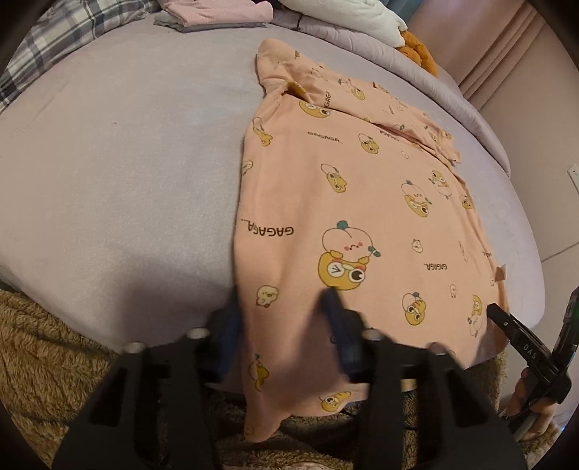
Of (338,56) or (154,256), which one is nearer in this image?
(154,256)

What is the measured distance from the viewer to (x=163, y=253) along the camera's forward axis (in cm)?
10.4

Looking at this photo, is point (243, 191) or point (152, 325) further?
point (243, 191)

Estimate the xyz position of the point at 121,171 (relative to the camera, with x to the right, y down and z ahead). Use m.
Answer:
(-0.114, -0.043, 0.112)

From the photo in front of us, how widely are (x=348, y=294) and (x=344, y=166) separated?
0.105 m

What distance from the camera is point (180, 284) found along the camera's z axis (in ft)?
0.331

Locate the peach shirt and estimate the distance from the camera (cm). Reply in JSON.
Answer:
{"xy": [362, 203], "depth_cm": 16.2}

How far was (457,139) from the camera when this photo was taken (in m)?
0.417

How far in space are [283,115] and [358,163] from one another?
0.265 feet

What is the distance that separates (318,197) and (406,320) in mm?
106

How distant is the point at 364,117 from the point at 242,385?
0.904ft

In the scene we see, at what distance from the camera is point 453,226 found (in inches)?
7.95

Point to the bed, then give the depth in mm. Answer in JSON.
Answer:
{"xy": [126, 162], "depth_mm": 116}

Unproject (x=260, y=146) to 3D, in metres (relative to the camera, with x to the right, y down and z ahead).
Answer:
(-0.022, -0.066, 0.152)

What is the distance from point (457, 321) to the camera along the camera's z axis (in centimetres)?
14.7

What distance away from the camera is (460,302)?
156mm

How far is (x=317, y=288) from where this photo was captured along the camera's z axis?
0.397ft

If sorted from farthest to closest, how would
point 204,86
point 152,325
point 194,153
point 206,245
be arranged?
1. point 204,86
2. point 194,153
3. point 206,245
4. point 152,325

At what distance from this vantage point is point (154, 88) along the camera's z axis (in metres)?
0.157
